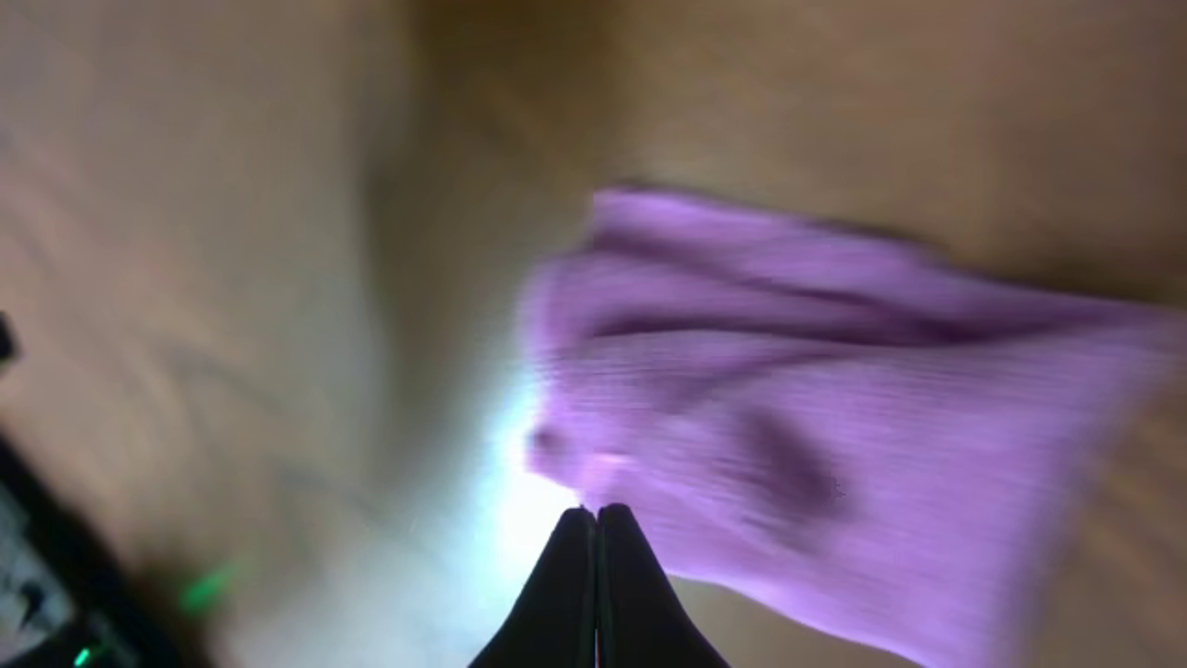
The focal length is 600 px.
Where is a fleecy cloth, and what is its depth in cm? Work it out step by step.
Pixel: (842, 407)
Edge pixels: (531, 351), (1072, 495)
Span in the image = √((1072 − 531)² + (495 − 351)²) = 560 px
Actual span ≈ 18.7 cm
Distance = focal length × actual span ÷ span in the image = 600 × 18.7 ÷ 560 = 20.0 cm
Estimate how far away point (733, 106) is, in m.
0.20
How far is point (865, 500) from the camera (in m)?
0.20
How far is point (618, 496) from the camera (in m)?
0.24
